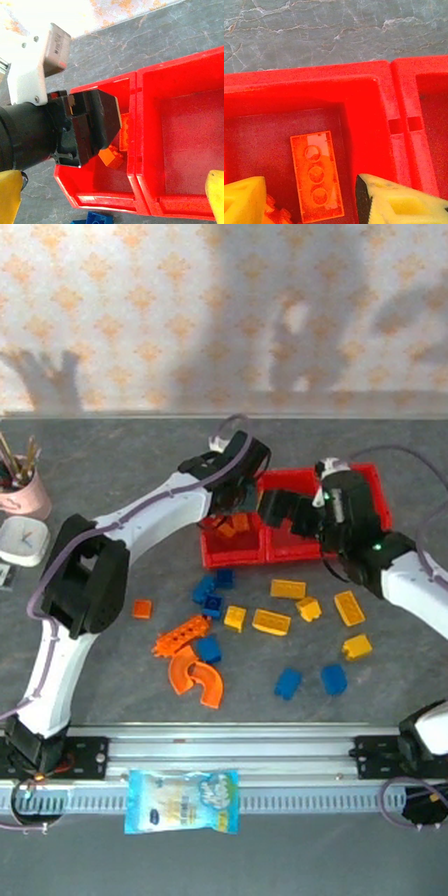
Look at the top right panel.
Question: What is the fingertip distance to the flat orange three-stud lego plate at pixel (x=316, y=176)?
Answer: 6.4 centimetres

